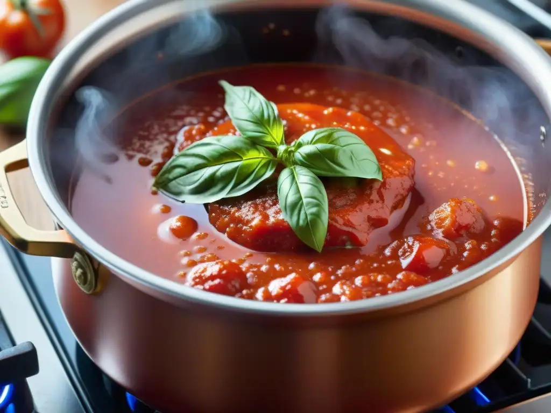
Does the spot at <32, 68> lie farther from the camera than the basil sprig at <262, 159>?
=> yep
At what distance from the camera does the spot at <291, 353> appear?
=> about 39.6 cm
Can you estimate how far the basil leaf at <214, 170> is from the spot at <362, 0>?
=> about 15.9 cm
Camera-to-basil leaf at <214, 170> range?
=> about 46.6 cm
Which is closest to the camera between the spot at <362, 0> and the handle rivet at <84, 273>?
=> the handle rivet at <84, 273>
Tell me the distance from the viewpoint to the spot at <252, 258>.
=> about 46.4 cm
